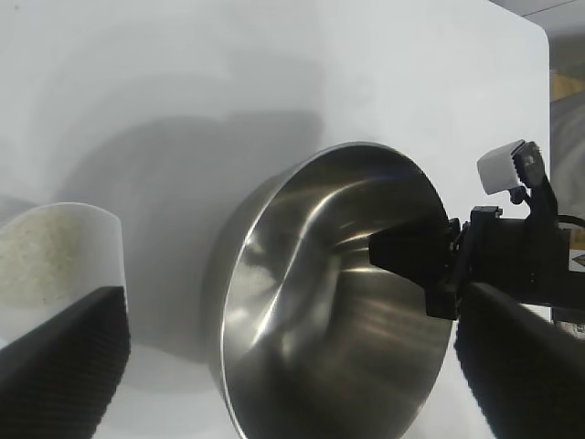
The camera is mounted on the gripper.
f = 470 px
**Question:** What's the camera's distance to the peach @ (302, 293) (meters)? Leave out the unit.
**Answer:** no peach in this image

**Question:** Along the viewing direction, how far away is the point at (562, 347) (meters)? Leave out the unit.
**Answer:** 0.088

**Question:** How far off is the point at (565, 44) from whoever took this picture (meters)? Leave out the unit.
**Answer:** 0.811

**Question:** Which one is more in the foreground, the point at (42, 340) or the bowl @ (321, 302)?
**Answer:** point at (42, 340)

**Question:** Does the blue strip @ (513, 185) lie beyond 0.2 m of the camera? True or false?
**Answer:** not visible

